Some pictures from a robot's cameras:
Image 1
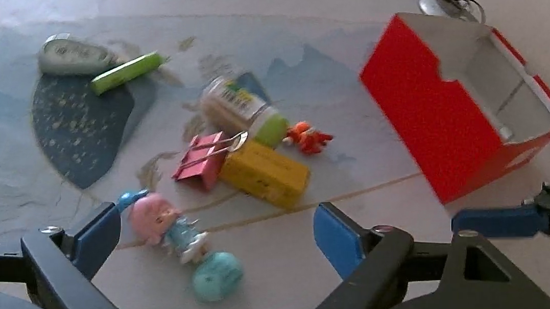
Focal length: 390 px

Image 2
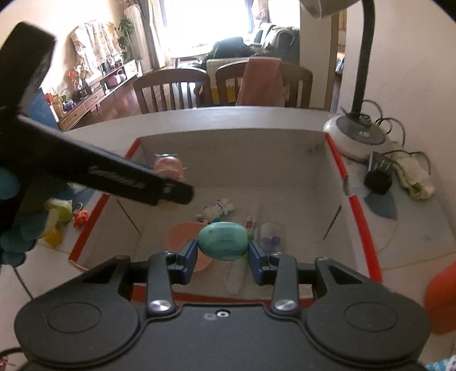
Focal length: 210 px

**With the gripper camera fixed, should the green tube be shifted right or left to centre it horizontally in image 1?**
right

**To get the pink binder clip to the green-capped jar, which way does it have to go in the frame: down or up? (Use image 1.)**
up

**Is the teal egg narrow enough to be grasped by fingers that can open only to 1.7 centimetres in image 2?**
no

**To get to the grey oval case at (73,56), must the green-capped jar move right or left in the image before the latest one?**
left

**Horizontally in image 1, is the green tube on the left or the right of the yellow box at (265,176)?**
left

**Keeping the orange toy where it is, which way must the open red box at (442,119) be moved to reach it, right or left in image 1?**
left

